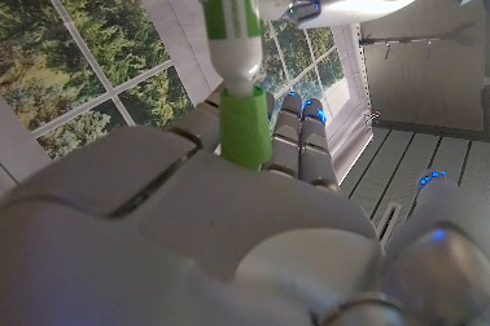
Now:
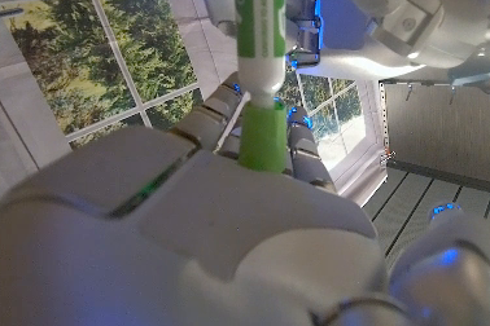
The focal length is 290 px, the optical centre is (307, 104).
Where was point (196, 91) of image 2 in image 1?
[170, 69]
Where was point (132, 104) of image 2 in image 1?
[102, 89]
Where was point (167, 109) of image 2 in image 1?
[142, 91]
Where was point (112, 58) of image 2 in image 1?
[70, 41]
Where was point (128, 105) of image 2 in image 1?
[98, 91]
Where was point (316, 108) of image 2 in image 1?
[299, 75]
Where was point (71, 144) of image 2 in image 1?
[39, 140]
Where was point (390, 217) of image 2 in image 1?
[374, 178]
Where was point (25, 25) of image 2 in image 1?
out of view
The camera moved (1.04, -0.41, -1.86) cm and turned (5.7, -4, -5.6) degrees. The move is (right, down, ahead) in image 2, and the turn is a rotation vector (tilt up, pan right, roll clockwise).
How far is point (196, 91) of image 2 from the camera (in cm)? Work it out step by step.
Match in image 1: (170, 69)
Lens distortion: small
With the camera's turn undone = (170, 69) rotated by (-5.7, 4, 5.6) degrees = (198, 87)
Disparity in y = 87 − 91 = -4 px, too small to triangulate
Estimated depth ≈ 61.8 cm
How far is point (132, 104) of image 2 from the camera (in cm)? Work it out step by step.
Match in image 1: (102, 89)
Lens distortion: small
With the camera's turn undone = (102, 89) rotated by (-5.7, 4, 5.6) degrees = (132, 100)
Disparity in y = 100 − 104 = -4 px, too small to triangulate
Estimated depth ≈ 53.0 cm
